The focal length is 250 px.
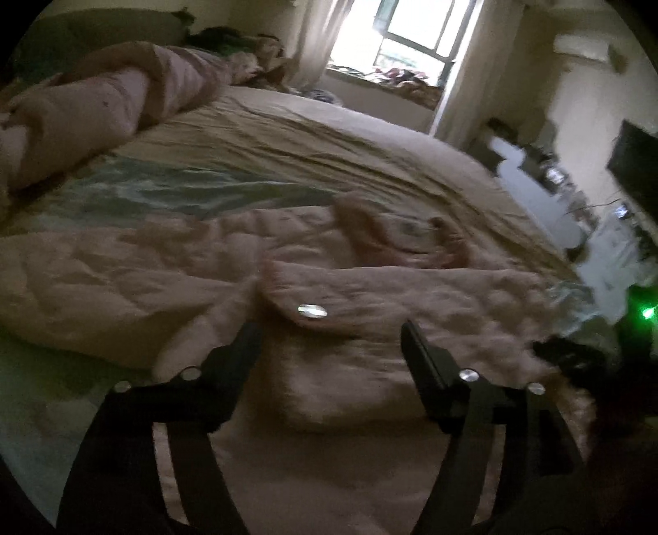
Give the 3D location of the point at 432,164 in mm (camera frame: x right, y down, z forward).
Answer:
(383, -357, 825)

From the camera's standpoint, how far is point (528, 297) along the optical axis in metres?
0.293

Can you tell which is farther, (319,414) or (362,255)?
(362,255)

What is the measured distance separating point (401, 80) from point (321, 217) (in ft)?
8.724

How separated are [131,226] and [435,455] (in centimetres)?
44.1

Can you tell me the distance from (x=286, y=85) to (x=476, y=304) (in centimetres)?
227.8

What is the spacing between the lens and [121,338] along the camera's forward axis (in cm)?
14.5

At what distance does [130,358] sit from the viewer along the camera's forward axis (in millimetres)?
146

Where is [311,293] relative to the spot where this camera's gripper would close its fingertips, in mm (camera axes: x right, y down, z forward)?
(-13, -10, 70)

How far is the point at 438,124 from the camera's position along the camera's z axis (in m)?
2.095

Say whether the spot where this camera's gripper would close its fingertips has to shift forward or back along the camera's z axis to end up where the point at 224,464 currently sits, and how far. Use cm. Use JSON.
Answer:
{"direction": "back", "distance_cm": 2.1}

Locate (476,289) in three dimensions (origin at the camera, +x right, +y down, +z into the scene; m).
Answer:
(0.172, 0.032, 0.257)

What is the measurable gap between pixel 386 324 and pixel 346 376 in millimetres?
53

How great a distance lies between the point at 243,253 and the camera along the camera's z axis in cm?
25.1

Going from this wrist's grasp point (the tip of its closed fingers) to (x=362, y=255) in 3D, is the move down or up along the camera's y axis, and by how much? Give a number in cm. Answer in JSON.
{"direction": "up", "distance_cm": 4.2}

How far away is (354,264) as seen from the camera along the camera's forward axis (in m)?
0.288

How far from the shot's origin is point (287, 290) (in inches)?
7.58

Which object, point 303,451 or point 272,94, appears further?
point 272,94

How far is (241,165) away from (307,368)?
421 mm

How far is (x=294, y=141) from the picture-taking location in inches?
24.77

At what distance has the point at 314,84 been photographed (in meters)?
1.919

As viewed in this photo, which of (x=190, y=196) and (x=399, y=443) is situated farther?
(x=190, y=196)

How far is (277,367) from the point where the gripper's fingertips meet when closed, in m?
0.058

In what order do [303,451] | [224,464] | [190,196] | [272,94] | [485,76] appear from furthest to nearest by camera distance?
[485,76]
[272,94]
[190,196]
[303,451]
[224,464]

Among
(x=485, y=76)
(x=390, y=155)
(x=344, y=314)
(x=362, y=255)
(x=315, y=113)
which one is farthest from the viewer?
(x=485, y=76)

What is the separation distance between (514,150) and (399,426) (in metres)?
2.381

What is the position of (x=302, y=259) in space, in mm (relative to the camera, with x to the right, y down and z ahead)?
(-29, -3, 271)
